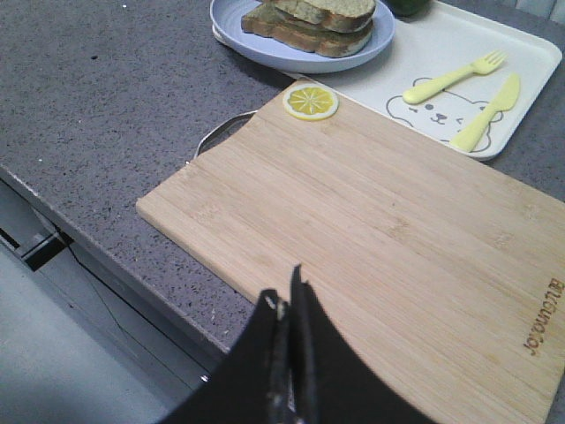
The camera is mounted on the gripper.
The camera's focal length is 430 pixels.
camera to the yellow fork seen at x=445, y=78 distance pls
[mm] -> 501 mm
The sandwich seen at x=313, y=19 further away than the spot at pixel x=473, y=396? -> yes
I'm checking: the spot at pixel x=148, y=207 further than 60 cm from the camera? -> no
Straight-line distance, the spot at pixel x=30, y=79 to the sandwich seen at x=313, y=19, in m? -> 0.322 m
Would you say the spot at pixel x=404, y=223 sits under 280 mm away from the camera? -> no
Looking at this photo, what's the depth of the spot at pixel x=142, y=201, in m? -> 0.363 m
